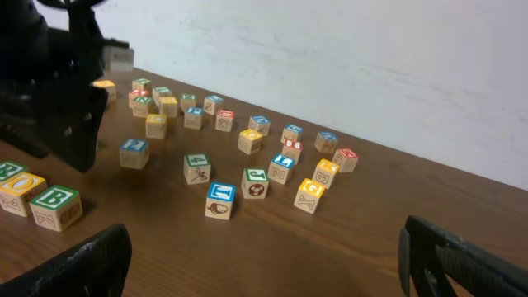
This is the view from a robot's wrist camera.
Q: From the camera's view, which side of the yellow-faced cube near <310, 190> should you push, left or right, to slide it toward the blue-edged cube near <220, 195>?
A: right
Q: Suppose the yellow-faced cube near <310, 190> stays put and the blue-edged cube near <220, 195> is blown away from it. Would the blue-edged cube near <220, 195> drift to the right in the photo?
A: no
